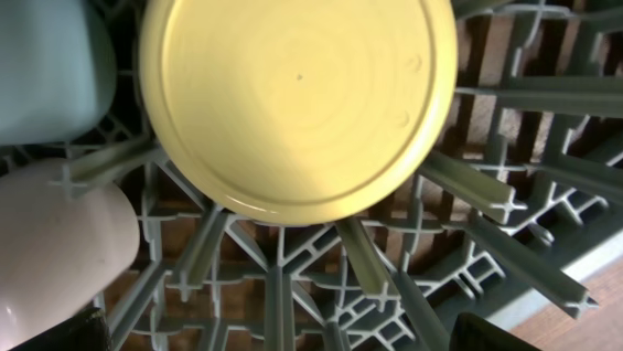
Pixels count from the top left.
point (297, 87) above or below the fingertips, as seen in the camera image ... above
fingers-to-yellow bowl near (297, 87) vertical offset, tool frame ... 0.056 m up
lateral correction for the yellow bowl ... 0.006 m to the right
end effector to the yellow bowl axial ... 0.041 m
